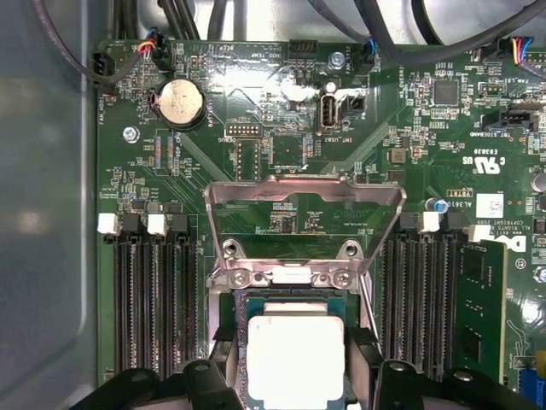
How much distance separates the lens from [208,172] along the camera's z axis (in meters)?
0.159

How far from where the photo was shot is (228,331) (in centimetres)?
14.1

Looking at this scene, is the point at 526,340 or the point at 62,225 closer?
the point at 62,225

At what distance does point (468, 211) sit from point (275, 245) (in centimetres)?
9.4

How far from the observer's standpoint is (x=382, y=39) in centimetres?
13.1

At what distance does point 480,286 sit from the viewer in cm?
14.0

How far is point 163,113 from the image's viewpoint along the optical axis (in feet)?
0.497

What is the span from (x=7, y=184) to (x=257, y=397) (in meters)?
0.128

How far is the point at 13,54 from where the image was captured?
108mm

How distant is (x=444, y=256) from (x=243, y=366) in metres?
0.105

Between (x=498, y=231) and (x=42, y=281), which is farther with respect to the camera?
(x=498, y=231)

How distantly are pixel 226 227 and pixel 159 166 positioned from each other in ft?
0.139

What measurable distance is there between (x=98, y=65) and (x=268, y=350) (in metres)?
0.146

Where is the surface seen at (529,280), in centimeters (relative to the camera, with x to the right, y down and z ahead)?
(12.5, 3.5, 16.3)

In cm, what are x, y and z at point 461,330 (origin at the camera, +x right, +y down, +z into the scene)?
(8.6, 5.5, 15.2)

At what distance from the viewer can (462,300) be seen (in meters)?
0.152

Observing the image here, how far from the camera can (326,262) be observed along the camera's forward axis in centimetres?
15.7

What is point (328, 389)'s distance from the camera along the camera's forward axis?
5.76 inches

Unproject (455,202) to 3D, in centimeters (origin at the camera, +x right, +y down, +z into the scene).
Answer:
(8.8, -0.3, 16.1)

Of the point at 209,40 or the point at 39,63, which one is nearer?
the point at 39,63

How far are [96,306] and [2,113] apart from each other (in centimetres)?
9.3
